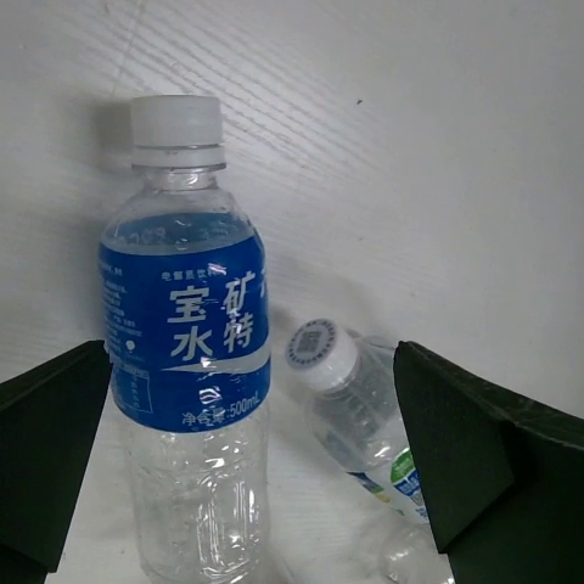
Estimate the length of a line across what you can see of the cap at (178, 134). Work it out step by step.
True size ≈ 2.3 cm
Opposite edges: (178, 95), (178, 167)
Size in pixels = 167 - 95 = 72 px
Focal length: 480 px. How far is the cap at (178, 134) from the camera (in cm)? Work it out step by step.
Distance = focal length * true size / size in pixels = 480 * 2.3 / 72 = 15.3 cm
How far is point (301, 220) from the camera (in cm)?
23.1
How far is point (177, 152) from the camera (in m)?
0.151
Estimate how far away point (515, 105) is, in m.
0.268
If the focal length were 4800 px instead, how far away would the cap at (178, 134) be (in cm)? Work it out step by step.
Distance = focal length * true size / size in pixels = 4800 * 2.3 / 72 = 153.3 cm
